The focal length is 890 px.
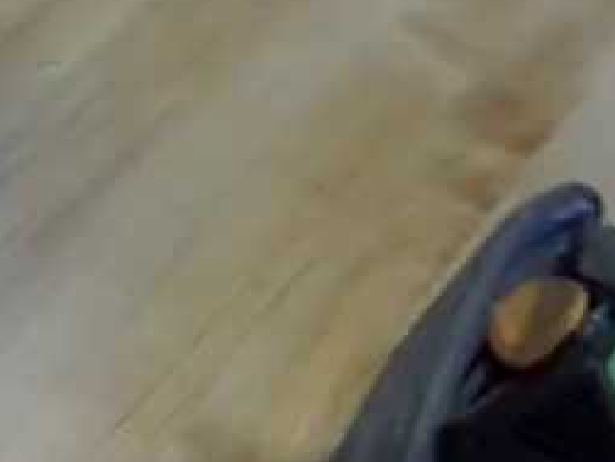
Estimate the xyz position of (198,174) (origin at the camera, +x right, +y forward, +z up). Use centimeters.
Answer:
(-4.3, 37.1, 2.2)

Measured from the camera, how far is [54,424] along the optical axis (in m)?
0.33

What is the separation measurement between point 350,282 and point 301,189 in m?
0.04

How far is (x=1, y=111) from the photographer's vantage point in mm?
382

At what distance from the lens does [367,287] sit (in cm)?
35.1

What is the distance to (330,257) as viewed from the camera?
0.36 m

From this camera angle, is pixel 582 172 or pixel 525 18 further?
pixel 525 18

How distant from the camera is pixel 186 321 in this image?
34.7 centimetres

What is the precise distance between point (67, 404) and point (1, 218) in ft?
0.26

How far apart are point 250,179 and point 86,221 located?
6.5 cm

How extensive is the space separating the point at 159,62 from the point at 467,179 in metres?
0.14

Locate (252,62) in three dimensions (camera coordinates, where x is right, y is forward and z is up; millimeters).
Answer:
(-22, 390, 70)

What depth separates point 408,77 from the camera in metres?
0.39

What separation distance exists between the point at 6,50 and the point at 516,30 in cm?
21.5

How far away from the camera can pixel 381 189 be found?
0.37 m

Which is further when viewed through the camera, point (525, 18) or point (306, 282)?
point (525, 18)

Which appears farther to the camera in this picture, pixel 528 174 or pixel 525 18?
pixel 525 18

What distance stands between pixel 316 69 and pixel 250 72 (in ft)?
0.09

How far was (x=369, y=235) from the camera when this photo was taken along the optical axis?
36.0cm

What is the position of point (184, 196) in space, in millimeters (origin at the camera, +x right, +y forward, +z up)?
(-48, 367, 13)

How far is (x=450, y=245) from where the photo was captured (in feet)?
1.18
